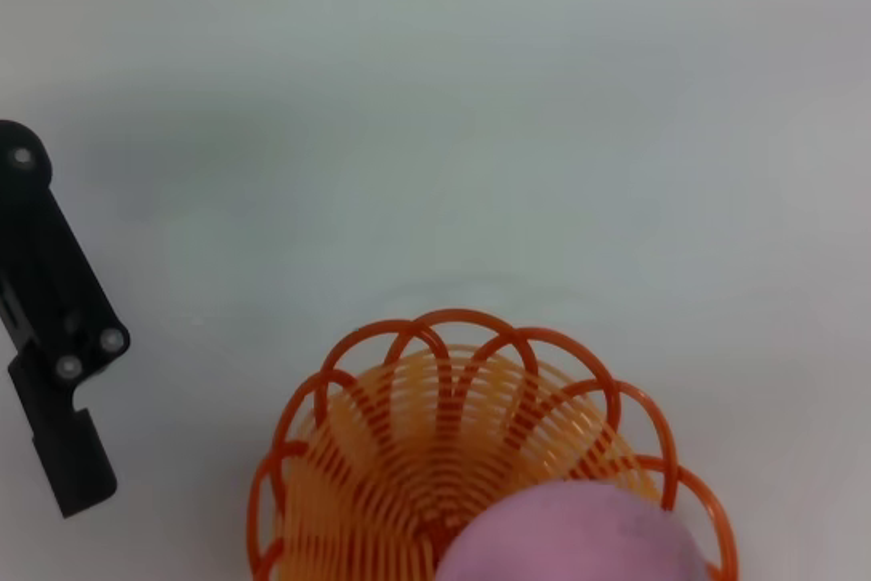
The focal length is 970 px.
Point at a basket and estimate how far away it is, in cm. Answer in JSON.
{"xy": [402, 452], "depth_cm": 29.3}
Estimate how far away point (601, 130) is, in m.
0.394
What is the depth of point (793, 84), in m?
0.416
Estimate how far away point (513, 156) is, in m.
0.384
